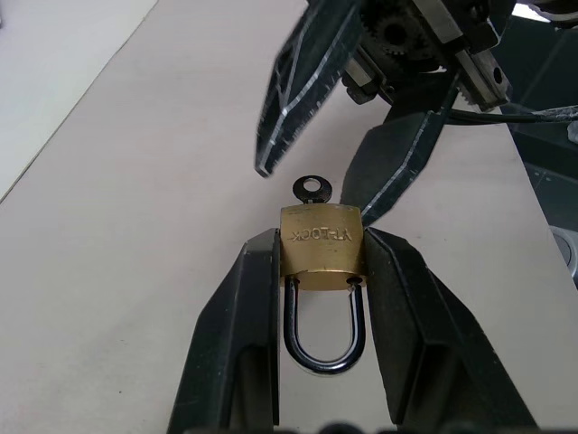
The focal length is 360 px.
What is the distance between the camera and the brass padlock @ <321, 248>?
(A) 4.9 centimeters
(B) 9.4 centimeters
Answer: (B) 9.4 centimeters
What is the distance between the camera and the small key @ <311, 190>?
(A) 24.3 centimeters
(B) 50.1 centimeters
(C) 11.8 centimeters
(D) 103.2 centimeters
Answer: (C) 11.8 centimeters
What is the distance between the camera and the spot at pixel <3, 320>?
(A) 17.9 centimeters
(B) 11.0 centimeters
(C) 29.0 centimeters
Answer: (A) 17.9 centimeters
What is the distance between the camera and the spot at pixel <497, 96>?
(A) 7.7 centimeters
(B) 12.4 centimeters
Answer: (B) 12.4 centimeters
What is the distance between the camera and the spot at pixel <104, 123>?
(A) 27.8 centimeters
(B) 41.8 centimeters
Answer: (A) 27.8 centimeters
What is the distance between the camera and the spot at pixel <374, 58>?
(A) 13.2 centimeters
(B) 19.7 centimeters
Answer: (A) 13.2 centimeters
